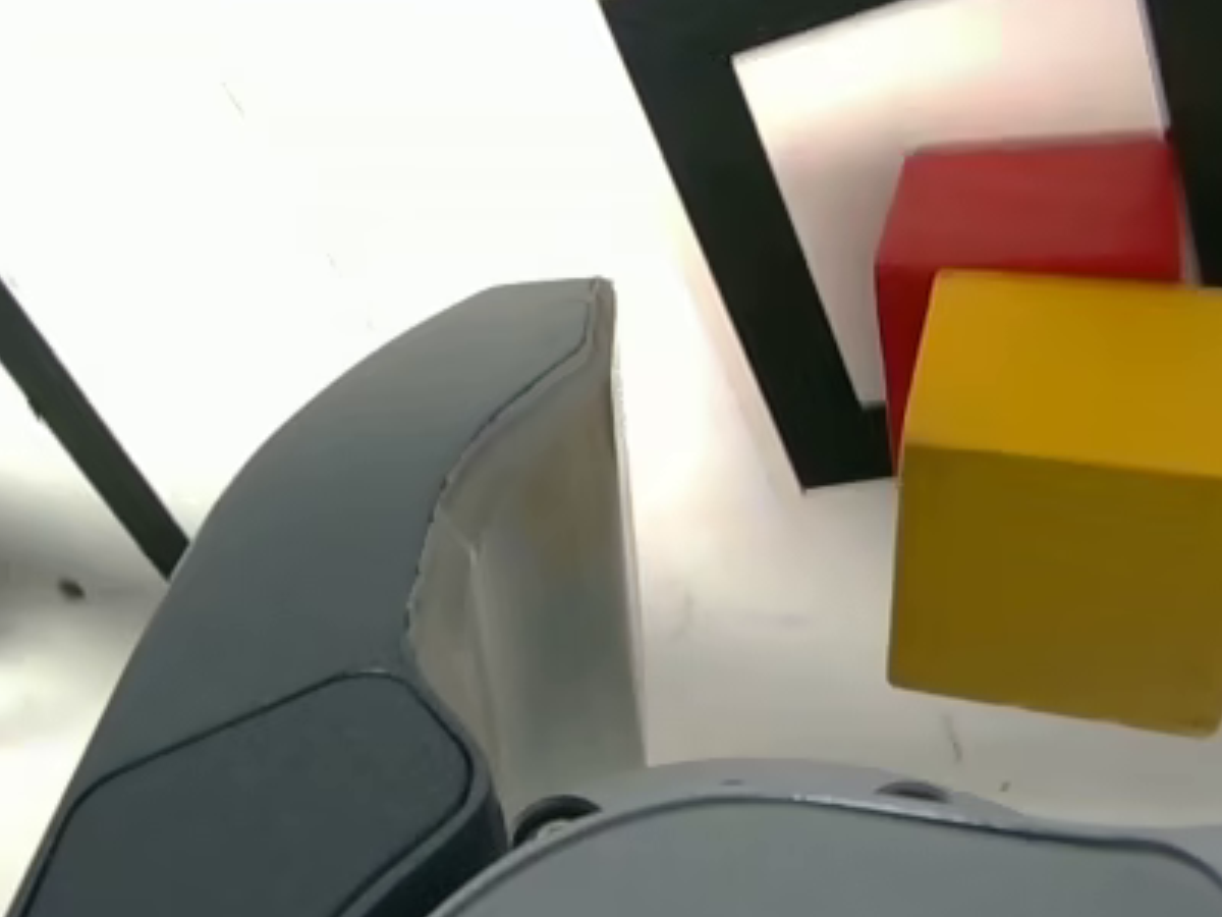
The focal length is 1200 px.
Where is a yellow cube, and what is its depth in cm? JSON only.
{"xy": [1089, 487], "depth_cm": 13.1}
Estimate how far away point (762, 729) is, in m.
0.290
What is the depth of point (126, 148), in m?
0.249
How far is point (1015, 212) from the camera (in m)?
0.171
